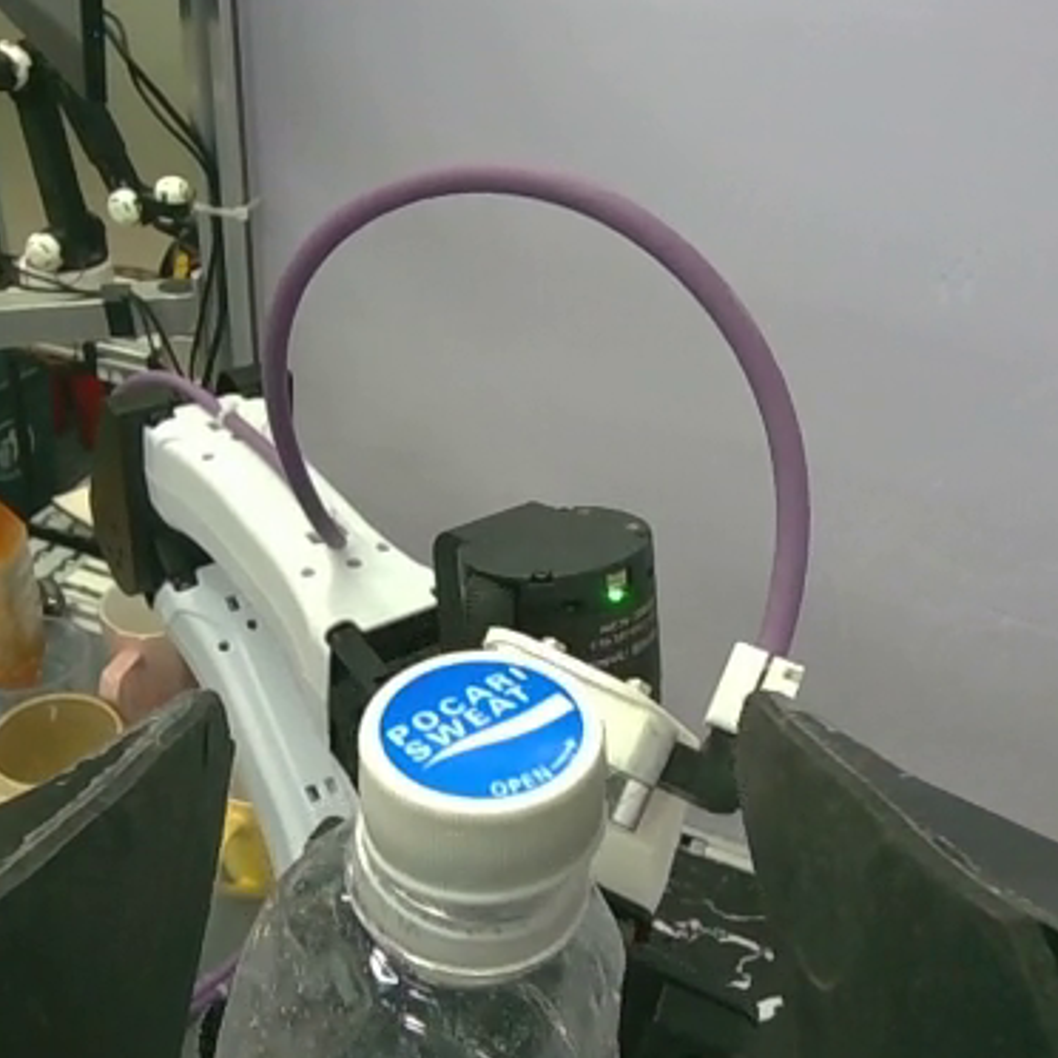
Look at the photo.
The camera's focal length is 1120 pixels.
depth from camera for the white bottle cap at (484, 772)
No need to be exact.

approximately 12cm

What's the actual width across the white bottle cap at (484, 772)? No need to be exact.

approximately 3cm

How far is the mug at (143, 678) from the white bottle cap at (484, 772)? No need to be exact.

approximately 70cm

